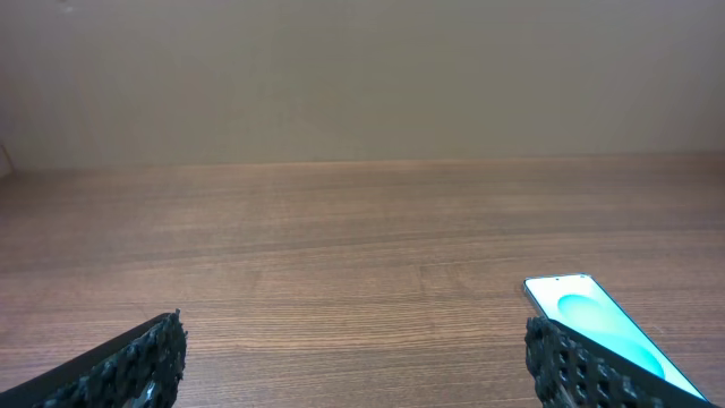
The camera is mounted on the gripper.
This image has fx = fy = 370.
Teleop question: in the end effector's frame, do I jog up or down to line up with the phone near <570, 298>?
Down.

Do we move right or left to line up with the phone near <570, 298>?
Right.

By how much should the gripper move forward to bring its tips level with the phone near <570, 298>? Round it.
19 cm.

